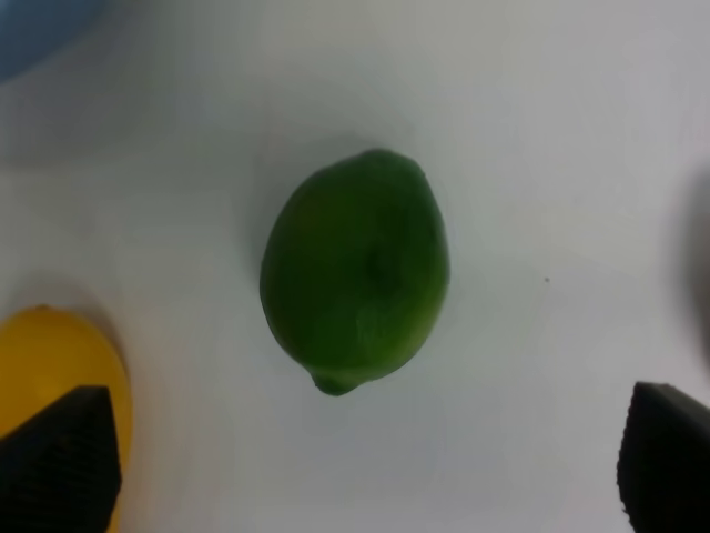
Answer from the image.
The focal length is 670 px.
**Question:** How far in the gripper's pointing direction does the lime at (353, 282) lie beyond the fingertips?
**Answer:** 8.8 cm.

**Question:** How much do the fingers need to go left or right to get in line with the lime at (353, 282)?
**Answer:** 0.4 cm to the left.

